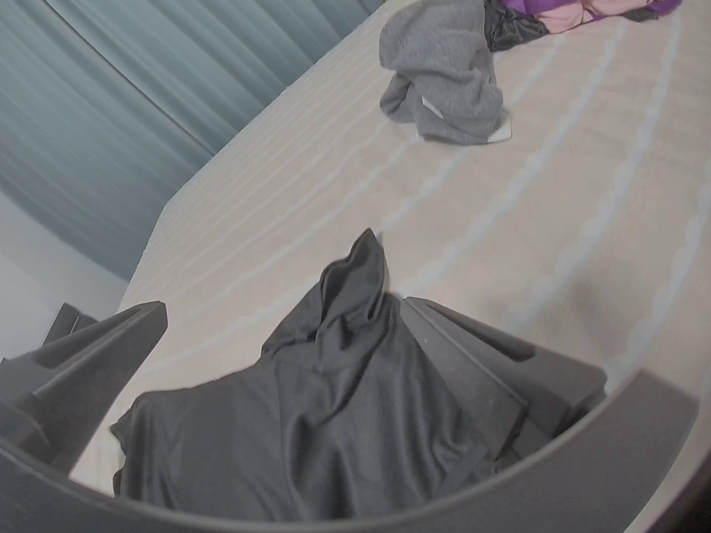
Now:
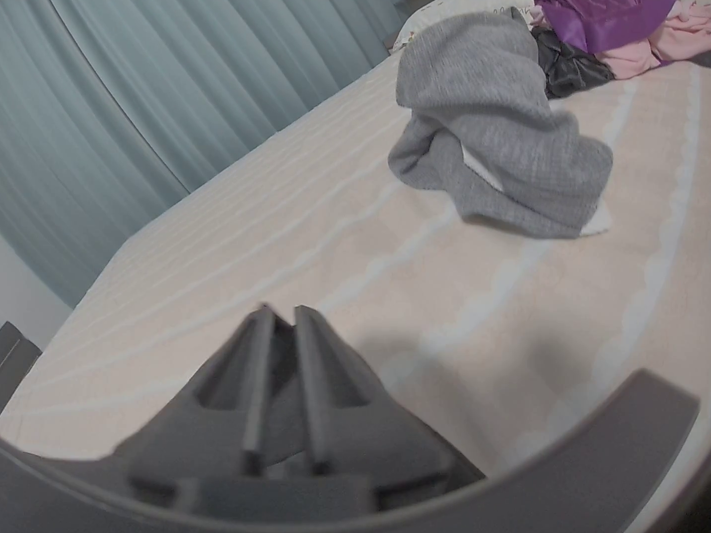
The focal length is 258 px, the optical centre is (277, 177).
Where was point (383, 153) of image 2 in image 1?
[377, 100]
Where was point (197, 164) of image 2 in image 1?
[215, 126]
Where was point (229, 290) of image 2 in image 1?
[281, 208]
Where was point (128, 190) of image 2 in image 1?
[157, 160]
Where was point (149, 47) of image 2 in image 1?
[154, 25]
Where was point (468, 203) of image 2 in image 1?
[422, 129]
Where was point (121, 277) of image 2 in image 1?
[176, 231]
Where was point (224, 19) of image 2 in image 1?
out of view
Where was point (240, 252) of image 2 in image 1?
[282, 184]
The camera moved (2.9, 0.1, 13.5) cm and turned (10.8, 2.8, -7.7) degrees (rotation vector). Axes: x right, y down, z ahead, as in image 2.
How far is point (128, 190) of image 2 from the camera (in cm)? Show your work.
Same point in image 1: (157, 160)
Lens distortion: too large to triangulate
Depth by eye ≈ 136.4 cm
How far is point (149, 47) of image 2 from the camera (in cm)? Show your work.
Same point in image 1: (154, 25)
Lens distortion: too large to triangulate
Depth by eye ≈ 112.8 cm
